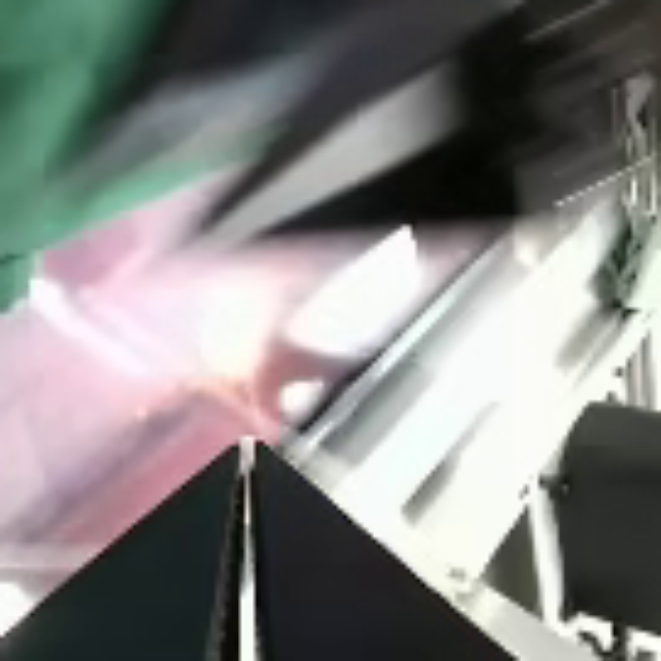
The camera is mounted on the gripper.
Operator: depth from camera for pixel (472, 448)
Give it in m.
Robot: Its depth is about 0.679 metres.
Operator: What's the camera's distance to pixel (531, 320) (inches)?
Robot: Somewhere near 28.5 inches.
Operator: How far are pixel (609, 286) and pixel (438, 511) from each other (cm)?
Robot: 26.3 centimetres or so.
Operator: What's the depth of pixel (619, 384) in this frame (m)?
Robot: Approximately 0.826 metres.
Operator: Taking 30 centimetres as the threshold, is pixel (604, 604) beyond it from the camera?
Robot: yes
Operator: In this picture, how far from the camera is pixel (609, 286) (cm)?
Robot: The depth is 83.6 centimetres.
